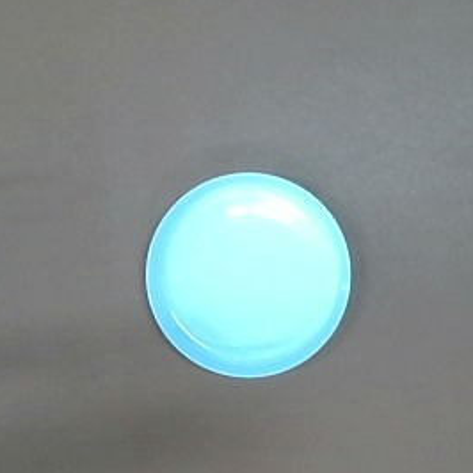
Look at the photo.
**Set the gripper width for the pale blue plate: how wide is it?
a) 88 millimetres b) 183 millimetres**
b)

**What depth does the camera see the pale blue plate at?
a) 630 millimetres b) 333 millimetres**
a)

